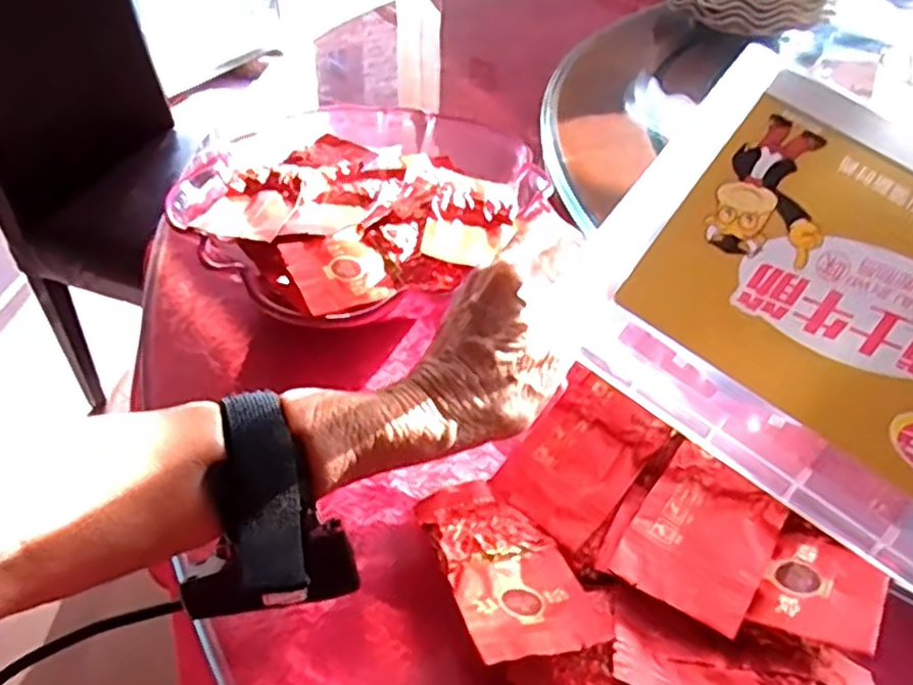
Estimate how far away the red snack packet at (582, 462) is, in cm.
36.4
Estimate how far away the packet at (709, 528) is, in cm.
31.7
